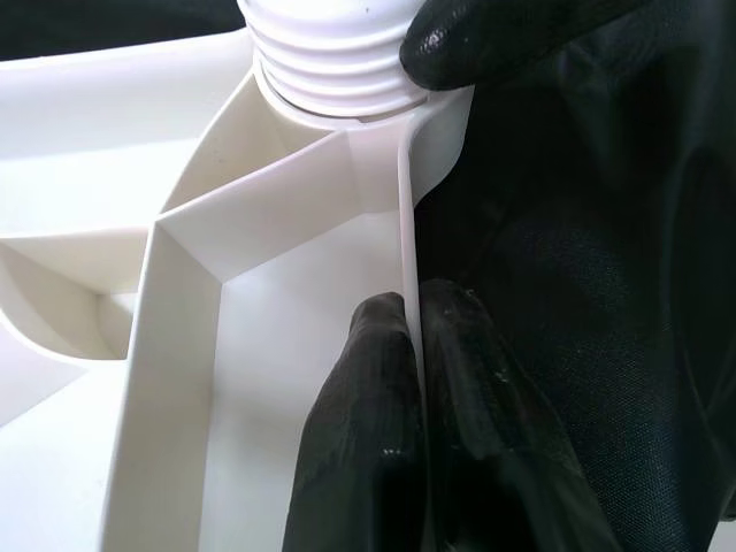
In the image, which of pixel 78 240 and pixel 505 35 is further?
pixel 78 240

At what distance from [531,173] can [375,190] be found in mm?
63

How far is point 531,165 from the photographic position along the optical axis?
16.4cm

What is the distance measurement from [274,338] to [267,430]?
0.085 feet

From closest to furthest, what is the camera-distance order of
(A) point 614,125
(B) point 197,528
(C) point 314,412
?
(C) point 314,412
(B) point 197,528
(A) point 614,125

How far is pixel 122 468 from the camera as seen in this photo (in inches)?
3.64

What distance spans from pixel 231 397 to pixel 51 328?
0.07 metres

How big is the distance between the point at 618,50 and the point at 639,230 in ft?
0.27

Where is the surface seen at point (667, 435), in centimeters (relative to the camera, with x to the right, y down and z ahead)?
(7.3, 4.0, 11.3)

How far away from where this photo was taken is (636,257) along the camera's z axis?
5.70 inches

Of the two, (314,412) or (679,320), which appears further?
(679,320)

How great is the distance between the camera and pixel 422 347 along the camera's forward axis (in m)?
0.08

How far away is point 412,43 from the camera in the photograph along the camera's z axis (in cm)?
9.3

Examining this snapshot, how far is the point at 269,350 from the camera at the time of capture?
13.5cm

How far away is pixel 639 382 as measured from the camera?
12.2cm

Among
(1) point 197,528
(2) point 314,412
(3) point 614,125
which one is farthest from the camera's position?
(3) point 614,125

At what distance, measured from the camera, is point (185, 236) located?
13.1 centimetres

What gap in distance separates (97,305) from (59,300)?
0.01 metres

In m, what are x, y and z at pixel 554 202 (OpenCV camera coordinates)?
(0.061, -0.024, 0.155)

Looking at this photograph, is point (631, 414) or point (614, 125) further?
point (614, 125)

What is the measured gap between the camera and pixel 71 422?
14.2cm

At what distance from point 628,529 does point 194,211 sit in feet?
0.43

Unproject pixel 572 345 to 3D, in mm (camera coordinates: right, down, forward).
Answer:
(55, 20, 128)
